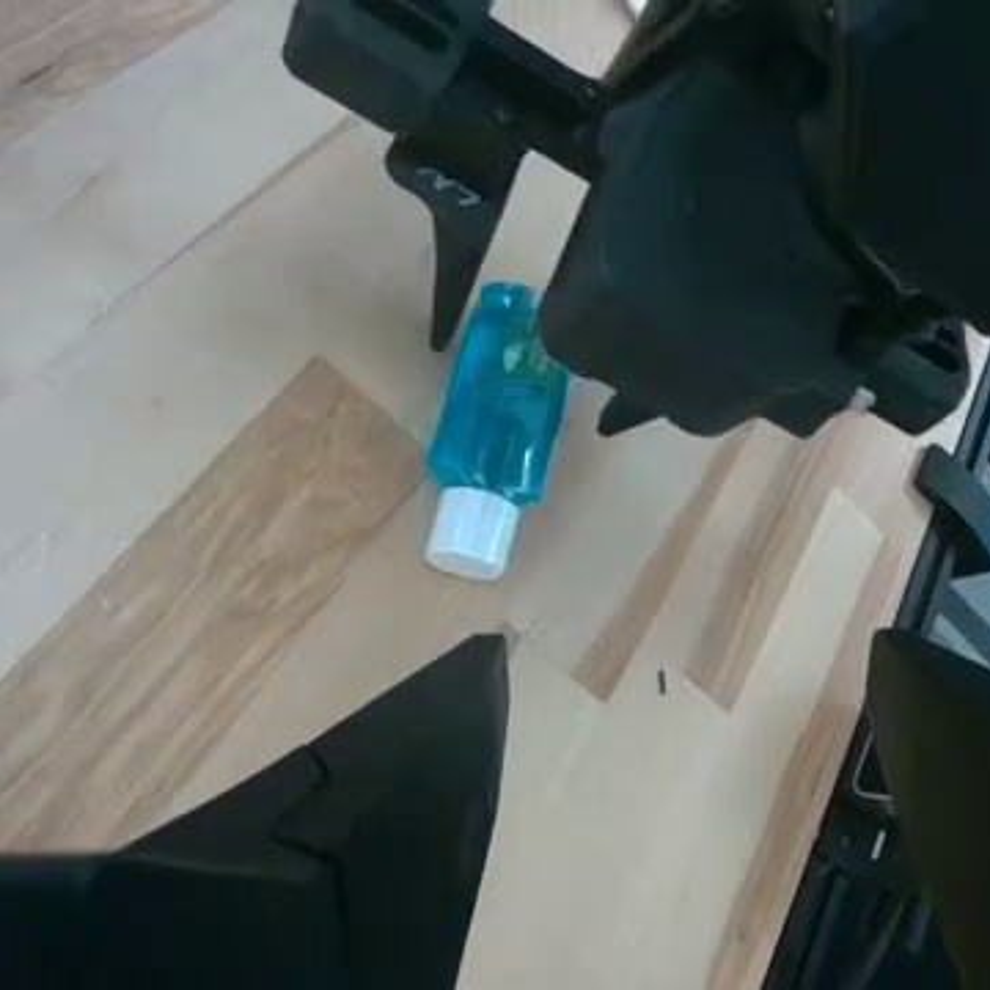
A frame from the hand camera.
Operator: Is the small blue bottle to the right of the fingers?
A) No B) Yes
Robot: A
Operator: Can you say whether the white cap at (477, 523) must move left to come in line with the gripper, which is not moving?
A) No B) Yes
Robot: A
